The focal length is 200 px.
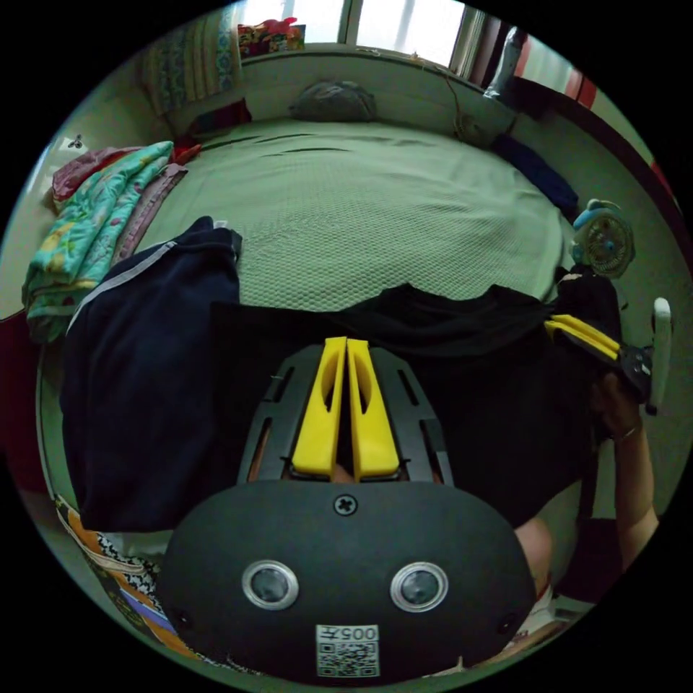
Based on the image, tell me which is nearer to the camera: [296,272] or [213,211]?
[296,272]

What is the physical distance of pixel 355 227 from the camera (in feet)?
1.18

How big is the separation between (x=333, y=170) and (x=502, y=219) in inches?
20.67

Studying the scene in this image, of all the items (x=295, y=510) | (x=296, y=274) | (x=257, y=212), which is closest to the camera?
(x=295, y=510)

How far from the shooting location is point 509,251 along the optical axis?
382 millimetres

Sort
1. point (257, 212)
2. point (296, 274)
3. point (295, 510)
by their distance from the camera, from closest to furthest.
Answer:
point (295, 510), point (296, 274), point (257, 212)

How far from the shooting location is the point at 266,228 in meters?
0.35

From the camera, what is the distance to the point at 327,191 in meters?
0.40

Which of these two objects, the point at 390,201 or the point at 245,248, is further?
the point at 390,201

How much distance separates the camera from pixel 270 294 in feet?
0.98

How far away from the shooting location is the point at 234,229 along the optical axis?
1.135 ft

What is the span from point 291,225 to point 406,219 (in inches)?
9.51

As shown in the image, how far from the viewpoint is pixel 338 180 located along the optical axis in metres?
0.42

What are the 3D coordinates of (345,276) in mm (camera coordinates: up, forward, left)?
(123, 319, 6)

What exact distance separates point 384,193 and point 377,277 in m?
0.28

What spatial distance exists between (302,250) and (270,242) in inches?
2.76

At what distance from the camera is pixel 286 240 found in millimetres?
337

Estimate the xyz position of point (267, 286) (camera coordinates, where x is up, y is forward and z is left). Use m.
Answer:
(0.106, 0.303, 0.132)

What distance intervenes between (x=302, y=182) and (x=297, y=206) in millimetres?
124

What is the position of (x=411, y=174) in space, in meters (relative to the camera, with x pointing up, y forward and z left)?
(0.556, 0.476, -0.196)

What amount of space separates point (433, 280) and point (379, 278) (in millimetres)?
100

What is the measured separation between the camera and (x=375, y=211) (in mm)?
382
